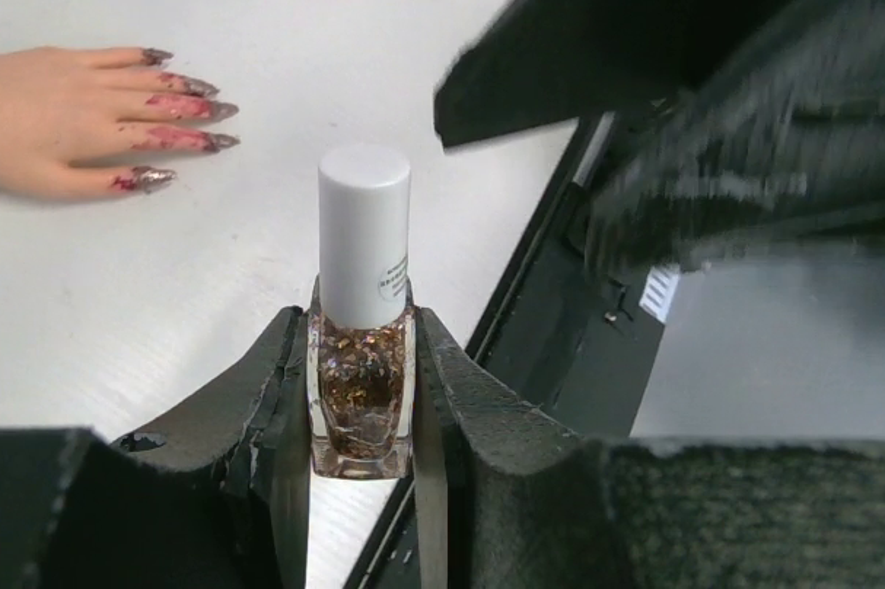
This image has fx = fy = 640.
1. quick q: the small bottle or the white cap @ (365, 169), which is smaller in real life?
The white cap
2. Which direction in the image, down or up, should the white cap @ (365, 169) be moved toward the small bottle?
Down
